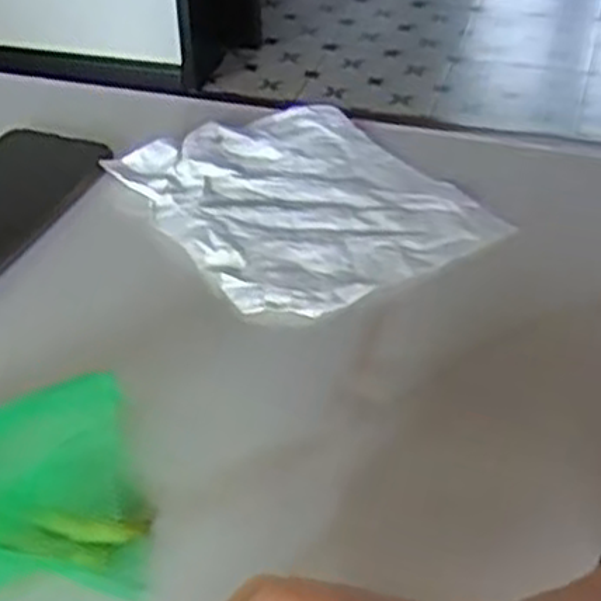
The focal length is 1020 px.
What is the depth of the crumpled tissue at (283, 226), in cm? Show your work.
Endpoints: (104, 162), (513, 232)
Real size ≈ 23.3 cm
Size in the image = √((513 - 104)² + (232 - 162)²) = 415 px
Depth = focal length × real size / size in the image = 1020 × 23.3 / 415 = 57.3 cm
